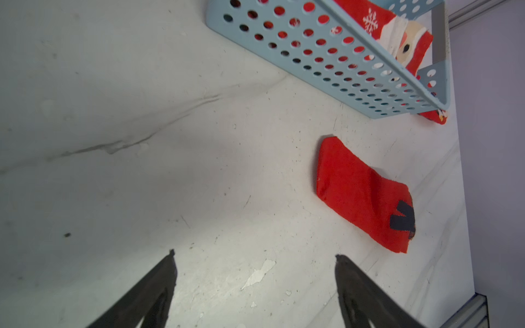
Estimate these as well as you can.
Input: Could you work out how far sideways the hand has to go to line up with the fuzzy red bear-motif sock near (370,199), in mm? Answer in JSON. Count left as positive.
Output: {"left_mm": -156}
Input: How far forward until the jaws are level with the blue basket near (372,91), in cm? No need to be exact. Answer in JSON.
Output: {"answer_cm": 16}
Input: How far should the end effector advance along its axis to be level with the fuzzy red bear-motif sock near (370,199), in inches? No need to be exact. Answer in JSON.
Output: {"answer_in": 6}
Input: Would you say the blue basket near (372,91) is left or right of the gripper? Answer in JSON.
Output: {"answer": "right"}
